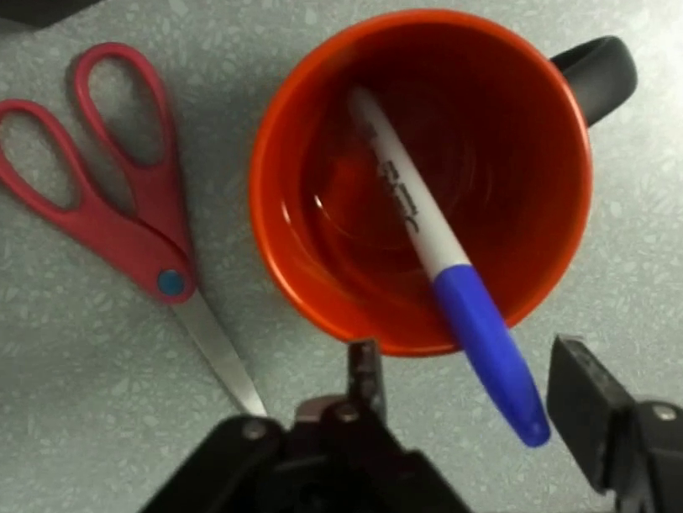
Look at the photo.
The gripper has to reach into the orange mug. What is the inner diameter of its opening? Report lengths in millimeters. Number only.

78

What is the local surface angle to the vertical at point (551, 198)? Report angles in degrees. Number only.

6

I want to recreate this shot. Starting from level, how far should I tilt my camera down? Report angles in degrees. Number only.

77

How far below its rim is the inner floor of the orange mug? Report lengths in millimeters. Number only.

80

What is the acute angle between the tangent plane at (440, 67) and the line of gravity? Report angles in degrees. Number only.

8

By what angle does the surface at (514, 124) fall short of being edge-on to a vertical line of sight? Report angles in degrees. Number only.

8

